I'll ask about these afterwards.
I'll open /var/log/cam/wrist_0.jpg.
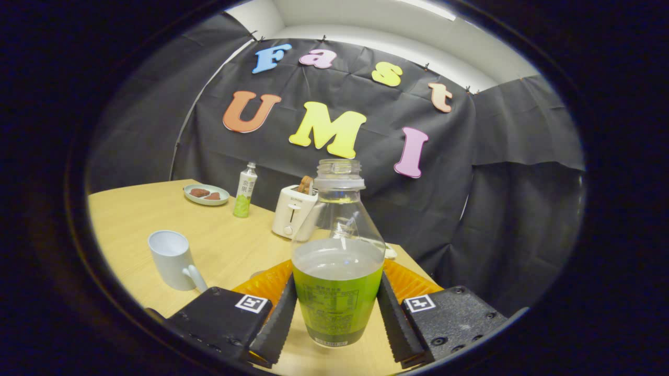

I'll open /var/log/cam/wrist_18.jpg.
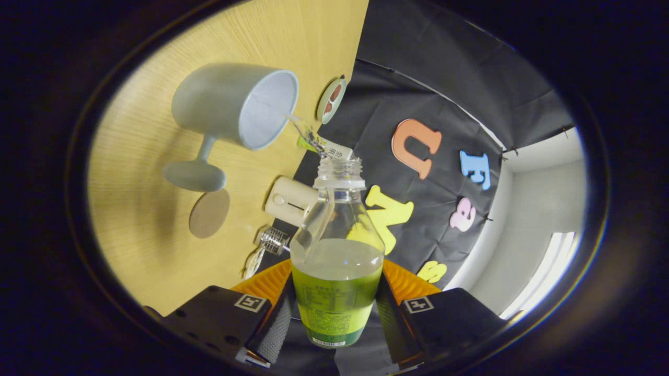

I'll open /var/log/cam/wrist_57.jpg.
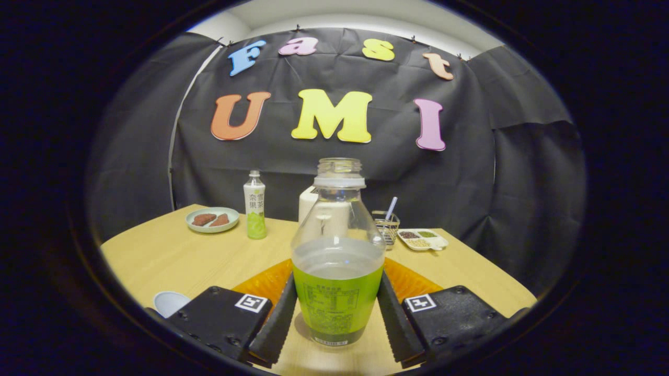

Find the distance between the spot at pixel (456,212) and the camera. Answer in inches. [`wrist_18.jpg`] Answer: 34.0 inches
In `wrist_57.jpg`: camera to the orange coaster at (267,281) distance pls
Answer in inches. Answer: 3.6 inches
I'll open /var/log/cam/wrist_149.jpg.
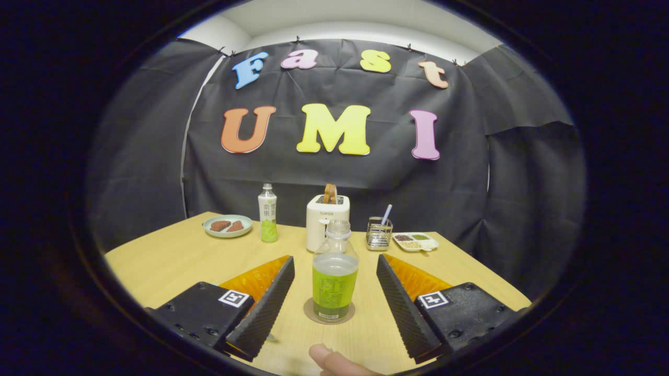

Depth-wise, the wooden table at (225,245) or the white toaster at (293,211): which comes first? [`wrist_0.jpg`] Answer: the wooden table
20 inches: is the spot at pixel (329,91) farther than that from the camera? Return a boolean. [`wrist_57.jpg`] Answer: true
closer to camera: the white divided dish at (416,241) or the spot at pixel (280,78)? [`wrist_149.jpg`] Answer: the white divided dish at (416,241)
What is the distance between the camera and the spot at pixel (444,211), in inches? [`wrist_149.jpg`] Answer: 29.6 inches
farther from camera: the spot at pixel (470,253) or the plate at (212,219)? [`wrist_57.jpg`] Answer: the plate at (212,219)
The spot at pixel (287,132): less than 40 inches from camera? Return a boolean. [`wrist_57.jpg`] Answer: true
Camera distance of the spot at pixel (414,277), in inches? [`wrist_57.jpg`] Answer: 3.7 inches
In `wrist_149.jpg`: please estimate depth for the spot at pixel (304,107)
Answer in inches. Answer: 28.6 inches
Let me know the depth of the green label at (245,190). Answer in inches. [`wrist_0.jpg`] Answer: 19.9 inches
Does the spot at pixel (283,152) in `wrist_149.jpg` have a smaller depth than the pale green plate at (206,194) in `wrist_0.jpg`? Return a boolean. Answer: false
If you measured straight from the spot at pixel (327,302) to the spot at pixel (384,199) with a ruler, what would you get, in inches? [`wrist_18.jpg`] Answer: 29.7 inches
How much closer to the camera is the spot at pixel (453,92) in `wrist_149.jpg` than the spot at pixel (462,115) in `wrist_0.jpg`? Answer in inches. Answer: 4.3 inches
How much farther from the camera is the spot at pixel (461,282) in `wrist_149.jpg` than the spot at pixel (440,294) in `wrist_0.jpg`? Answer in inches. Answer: 8.6 inches
